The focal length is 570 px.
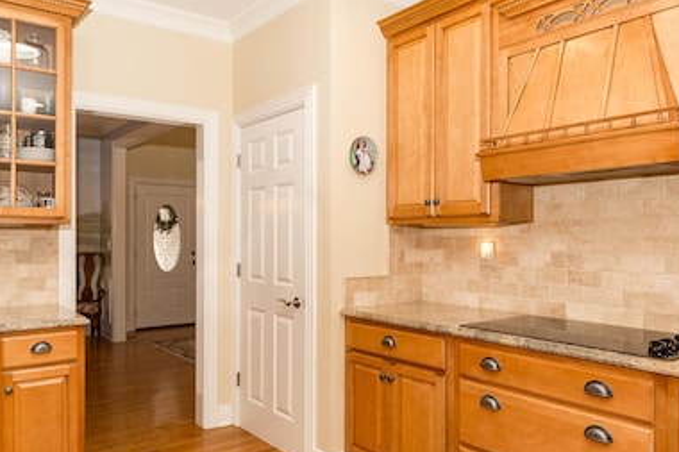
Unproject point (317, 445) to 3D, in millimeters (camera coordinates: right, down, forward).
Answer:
(-134, 1227, 3143)

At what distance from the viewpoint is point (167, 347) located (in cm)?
632

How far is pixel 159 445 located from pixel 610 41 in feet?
10.5

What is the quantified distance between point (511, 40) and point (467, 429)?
1784 millimetres

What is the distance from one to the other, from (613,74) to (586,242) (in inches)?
31.4

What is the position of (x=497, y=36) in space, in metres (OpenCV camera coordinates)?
(0.73, -0.89, 2.82)

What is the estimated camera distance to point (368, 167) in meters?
3.22

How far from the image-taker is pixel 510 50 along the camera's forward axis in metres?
2.78

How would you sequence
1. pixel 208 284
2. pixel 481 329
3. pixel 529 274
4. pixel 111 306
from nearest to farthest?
pixel 481 329 → pixel 529 274 → pixel 208 284 → pixel 111 306

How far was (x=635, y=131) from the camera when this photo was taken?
7.23 feet

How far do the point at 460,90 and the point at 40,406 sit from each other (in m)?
2.55

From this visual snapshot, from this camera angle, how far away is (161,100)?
11.8 feet

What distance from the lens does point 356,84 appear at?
126 inches

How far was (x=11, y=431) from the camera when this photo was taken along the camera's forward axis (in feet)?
7.92

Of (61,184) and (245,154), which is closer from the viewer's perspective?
(61,184)

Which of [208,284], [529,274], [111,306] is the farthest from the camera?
[111,306]

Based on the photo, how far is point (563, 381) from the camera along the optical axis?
7.30 ft

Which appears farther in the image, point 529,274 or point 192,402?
point 192,402

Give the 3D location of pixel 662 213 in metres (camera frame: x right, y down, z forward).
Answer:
(1.34, -0.05, 2.59)

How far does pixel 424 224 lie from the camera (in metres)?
3.19

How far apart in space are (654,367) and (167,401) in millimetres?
3470

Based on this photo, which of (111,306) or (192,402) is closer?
(192,402)

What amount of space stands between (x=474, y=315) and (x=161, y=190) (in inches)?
224
